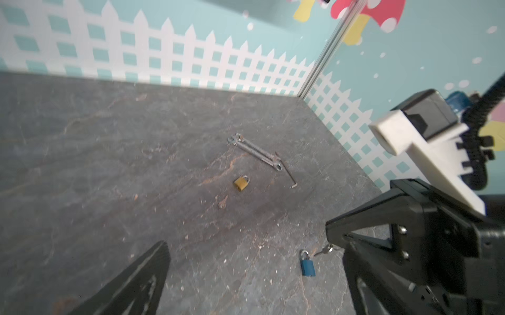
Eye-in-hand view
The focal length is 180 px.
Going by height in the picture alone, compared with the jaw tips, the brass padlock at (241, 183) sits higher.
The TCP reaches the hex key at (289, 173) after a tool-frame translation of 10.0 cm to the right, 18.5 cm down and 35.9 cm forward.
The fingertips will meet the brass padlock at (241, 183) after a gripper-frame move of 2.8 cm to the left, 15.3 cm down and 27.0 cm forward.
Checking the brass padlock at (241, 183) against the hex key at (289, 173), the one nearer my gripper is the brass padlock.
